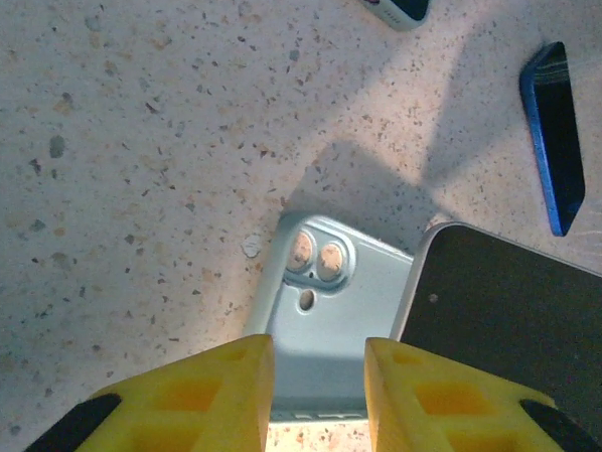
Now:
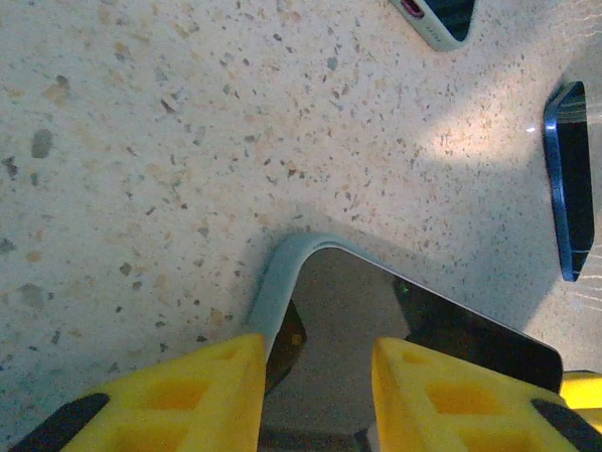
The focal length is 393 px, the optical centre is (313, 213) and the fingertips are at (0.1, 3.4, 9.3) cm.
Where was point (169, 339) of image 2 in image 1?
[170, 292]
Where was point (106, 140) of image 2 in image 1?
[105, 139]
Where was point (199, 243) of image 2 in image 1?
[188, 216]
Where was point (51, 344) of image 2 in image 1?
[79, 297]
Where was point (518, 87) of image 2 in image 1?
[491, 54]
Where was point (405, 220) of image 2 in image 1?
[376, 188]
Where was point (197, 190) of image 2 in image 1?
[182, 174]
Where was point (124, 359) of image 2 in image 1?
[135, 308]
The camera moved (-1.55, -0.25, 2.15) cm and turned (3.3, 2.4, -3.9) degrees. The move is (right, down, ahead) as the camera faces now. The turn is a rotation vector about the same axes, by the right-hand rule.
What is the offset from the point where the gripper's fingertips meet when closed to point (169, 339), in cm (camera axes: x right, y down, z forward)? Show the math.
In image 1: (170, 292)
Lens distortion: small
Without the rotation = (170, 292) rotated by (-3.3, -2.4, 3.9) degrees = (143, 307)
Parallax in y = 307 - 339 = -32 px
Pixels from centre = 307 - 213 = 94 px
Depth = (focal length * move down - pixels from centre * move ahead) / parallax = (393 * (-0.25) - 94 * 2.15) / (-32) = (-98.25 - 202.1) / (-32) = -300.35 / (-32) = 9.4 cm
Right of the camera = (x - centre x) * depth / focal length = (169 - 313) * 9.4 / 393 = -3.4 cm
Down from the camera = (y - centre y) * depth / focal length = (339 - 213) * 9.4 / 393 = 3.0 cm
From the fingertips = (right, down, depth) - fingertips = (-3.4, 3.0, 9.4) - (0.1, 3.4, 9.3) = (-3.5, -0.4, 0.1) cm
Between the fingers? maybe
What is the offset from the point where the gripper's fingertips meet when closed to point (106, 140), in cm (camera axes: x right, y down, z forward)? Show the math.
In image 1: (105, 139)
Lens distortion: small, but the shift is too small to rely on once the turn is undone
Estimated depth ~ 8.1 cm
Right of the camera = (x - centre x) * depth / focal length = (106 - 313) * 8.1 / 393 = -4.3 cm
Down from the camera = (y - centre y) * depth / focal length = (140 - 213) * 8.1 / 393 = -1.5 cm
From the fingertips = (right, down, depth) - fingertips = (-4.3, -1.5, 8.1) - (0.1, 3.4, 9.3) = (-4.4, -4.9, -1.2) cm
Between the fingers? no
